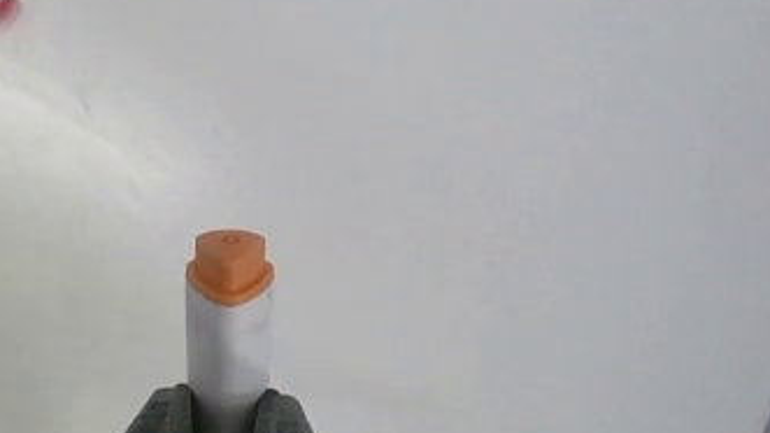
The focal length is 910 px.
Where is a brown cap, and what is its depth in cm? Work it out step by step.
Pixel: (229, 271)
Edge pixels: (189, 268), (273, 268)
Size in pixels = 273 - 189 = 84 px
True size ≈ 1.2 cm
Distance from the camera = focal length × true size / size in pixels = 910 × 1.2 / 84 = 13.0 cm
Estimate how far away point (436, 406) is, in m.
0.41
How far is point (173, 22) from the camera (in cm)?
28.2
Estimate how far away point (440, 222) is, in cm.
37.9
